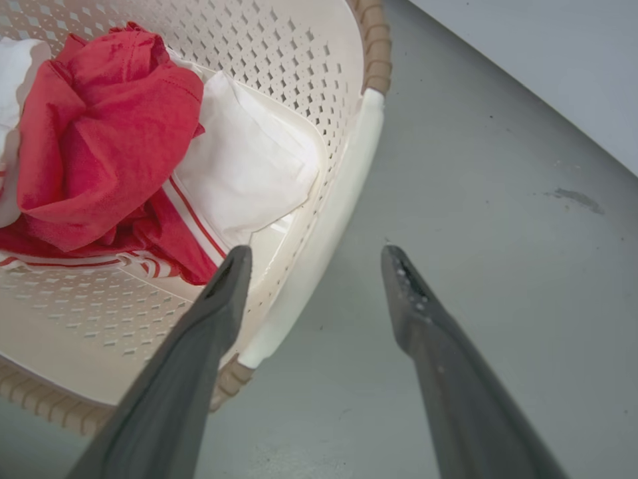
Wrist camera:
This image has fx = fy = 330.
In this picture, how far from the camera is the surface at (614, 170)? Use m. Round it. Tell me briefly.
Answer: 0.26m.
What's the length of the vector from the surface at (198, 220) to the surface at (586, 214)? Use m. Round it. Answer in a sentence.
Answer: The distance is about 0.33m.
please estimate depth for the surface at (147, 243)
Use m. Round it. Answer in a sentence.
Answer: The depth is 0.25m.
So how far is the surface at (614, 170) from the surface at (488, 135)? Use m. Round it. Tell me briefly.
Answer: Roughly 0.10m.
